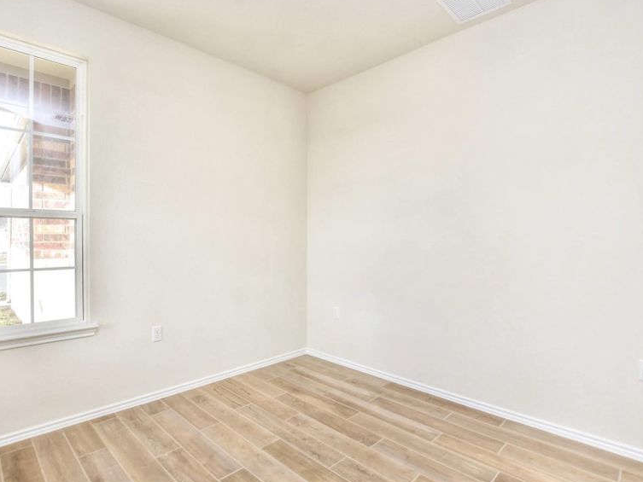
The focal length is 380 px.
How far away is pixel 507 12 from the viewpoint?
2.51 meters

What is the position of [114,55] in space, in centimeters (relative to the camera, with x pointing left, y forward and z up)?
(140, 254, 126)

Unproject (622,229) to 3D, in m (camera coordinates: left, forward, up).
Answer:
(-1.66, 2.13, 0.06)

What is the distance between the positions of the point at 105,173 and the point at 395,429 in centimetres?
253

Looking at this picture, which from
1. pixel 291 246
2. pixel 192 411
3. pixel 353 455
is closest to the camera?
pixel 353 455

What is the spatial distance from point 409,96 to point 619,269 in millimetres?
1874

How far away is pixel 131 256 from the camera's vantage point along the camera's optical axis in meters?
2.65

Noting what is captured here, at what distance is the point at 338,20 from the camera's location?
8.54 ft

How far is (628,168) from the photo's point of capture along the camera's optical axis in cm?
211

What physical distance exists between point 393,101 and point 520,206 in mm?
1363

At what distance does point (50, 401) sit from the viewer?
228 centimetres

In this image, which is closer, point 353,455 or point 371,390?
point 353,455

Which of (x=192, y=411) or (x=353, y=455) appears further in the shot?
(x=192, y=411)

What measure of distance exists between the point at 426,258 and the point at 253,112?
6.51 ft

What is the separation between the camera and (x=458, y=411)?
2.63 m

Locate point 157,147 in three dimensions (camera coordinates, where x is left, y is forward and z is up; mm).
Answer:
(1209, 2759, 691)

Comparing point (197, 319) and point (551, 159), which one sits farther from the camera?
point (197, 319)

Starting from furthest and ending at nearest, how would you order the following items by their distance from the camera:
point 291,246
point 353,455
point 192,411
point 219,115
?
point 291,246, point 219,115, point 192,411, point 353,455

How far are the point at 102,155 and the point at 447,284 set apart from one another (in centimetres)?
259

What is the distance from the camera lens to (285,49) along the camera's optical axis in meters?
3.01

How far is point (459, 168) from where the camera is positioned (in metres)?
2.77

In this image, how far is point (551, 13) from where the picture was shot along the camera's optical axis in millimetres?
2348

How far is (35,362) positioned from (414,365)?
261cm
